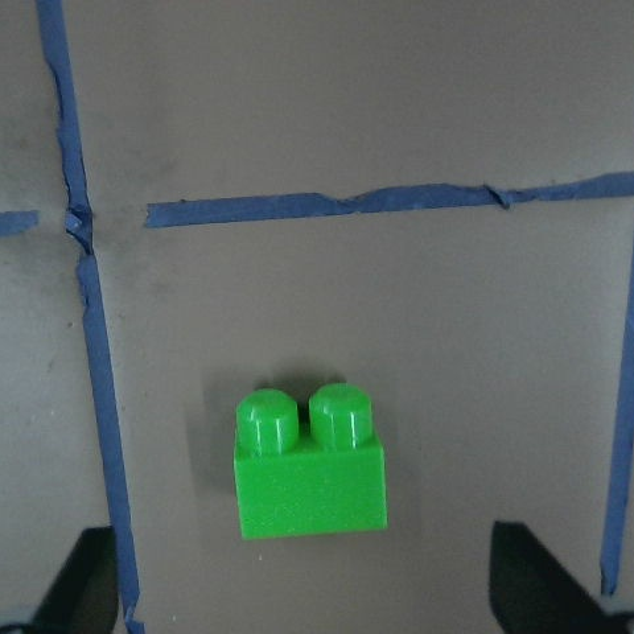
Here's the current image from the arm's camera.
> Determine whether the green brick at column 307, row 478 is within 20 cm of the end-effector fingertips. Yes or no?
yes
